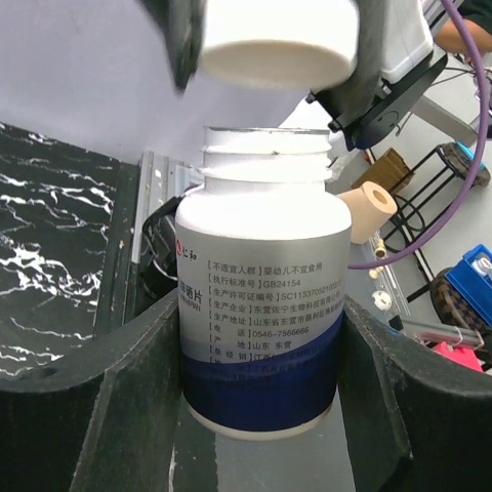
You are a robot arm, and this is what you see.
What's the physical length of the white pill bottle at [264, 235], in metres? 0.083 m.
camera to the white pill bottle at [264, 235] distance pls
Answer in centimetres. That's 9.4 cm.
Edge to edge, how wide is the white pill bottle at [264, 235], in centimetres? Looks like 4.6 cm.
